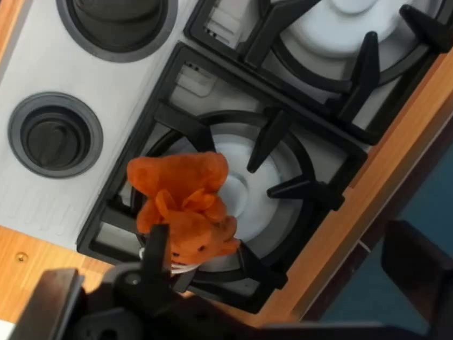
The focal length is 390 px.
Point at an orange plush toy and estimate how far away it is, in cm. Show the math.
Position in the image: (192, 215)
Edge pixels: (175, 155), (191, 267)
Span in pixels = √((191 - 175)² + (267 - 155)²) = 113 px
Physical span ≈ 5.9 cm
Depth = focal length · physical span / span in pixels = 390 · 5.9 / 113 = 20.4 cm
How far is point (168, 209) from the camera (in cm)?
19.0
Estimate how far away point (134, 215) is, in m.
0.224
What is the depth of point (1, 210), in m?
0.224
